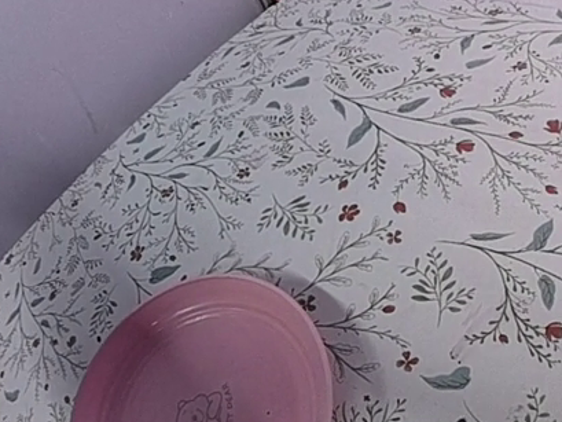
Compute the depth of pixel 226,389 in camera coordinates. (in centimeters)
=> The distance from the camera to pixel 226,389 is 29 centimeters.
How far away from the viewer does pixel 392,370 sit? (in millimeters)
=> The camera sees pixel 392,370 at a depth of 257 millimeters.
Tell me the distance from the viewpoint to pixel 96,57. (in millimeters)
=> The distance between the lens and pixel 96,57 is 626 millimeters.
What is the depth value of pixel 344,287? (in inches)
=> The depth of pixel 344,287 is 12 inches.
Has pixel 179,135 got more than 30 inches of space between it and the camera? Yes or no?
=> No.
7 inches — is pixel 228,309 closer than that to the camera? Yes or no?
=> No.
